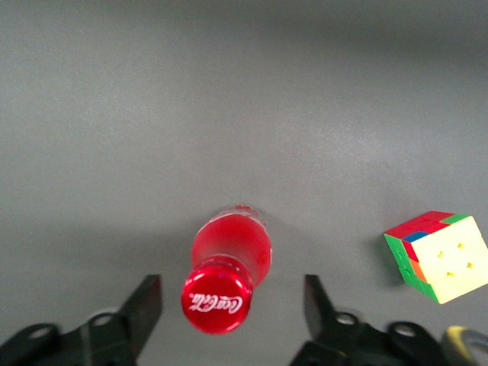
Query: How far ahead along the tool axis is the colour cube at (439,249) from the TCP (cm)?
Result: about 9.0 centimeters
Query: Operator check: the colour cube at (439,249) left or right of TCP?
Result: right
